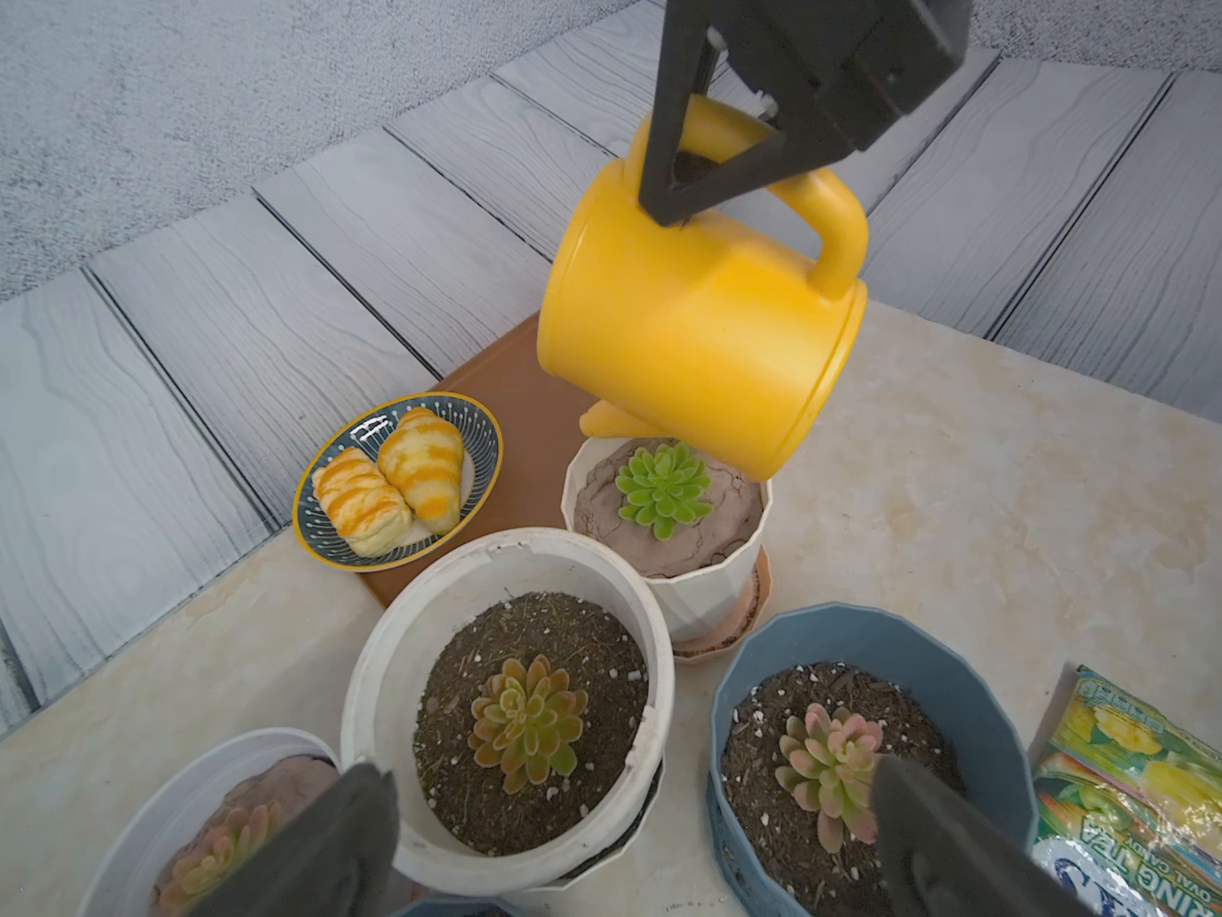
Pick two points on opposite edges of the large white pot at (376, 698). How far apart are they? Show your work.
Physical size ~ 16.0 cm
Edge pixels: (434, 564), (593, 856)
Size in pixels = sqrt((593 - 434)**2 + (856 - 564)**2) = 332 px
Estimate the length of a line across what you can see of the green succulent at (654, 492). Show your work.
Physical size ~ 5.6 cm
Edge pixels: (624, 497), (711, 485)
Size in pixels = sqrt((711 - 624)**2 + (497 - 485)**2) = 88 px
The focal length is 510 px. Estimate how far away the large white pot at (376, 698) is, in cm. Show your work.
Depth = focal length * physical size / size in pixels = 510 * 16.0 / 332 = 24.6 cm
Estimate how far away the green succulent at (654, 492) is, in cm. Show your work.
Depth = focal length * physical size / size in pixels = 510 * 5.6 / 88 = 32.5 cm
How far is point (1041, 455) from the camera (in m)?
0.457
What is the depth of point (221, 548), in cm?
49.1
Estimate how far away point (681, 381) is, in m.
0.206
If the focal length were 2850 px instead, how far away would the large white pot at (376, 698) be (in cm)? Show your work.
Depth = focal length * physical size / size in pixels = 2850 * 16.0 / 332 = 137.3 cm
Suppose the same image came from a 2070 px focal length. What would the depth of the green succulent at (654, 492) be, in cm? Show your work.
Depth = focal length * physical size / size in pixels = 2070 * 5.6 / 88 = 131.7 cm
